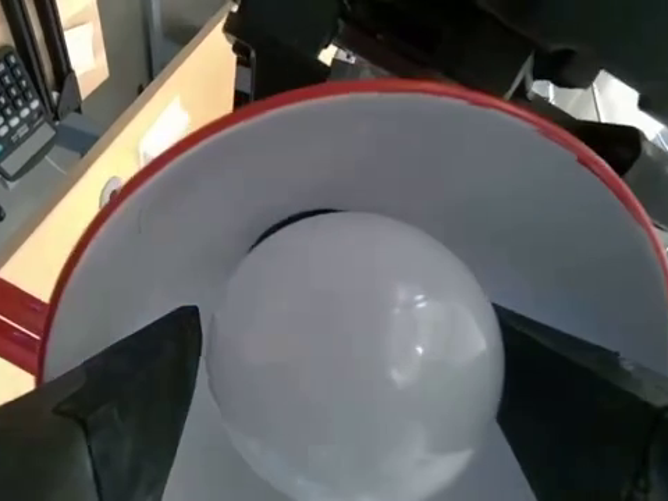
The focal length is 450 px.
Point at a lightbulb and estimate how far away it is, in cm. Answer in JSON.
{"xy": [354, 354], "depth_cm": 8.2}
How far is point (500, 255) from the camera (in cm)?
10.2
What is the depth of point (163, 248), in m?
0.097
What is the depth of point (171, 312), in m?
0.100
